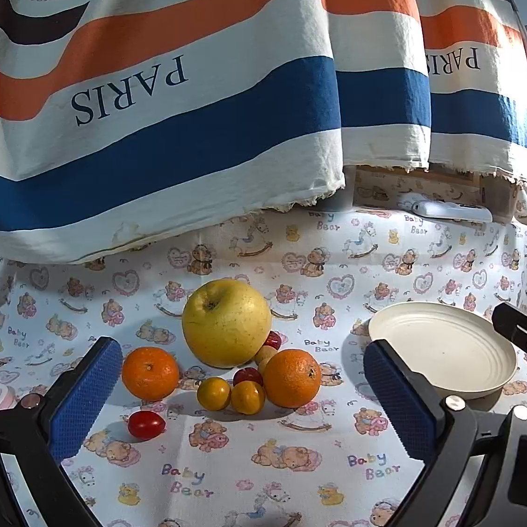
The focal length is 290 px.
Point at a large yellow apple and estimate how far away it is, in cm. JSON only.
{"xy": [225, 316], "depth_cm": 24.2}
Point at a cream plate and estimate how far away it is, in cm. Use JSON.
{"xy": [448, 344], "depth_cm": 26.9}
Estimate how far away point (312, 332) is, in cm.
33.3
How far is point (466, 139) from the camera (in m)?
0.277
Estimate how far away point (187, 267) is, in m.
0.328
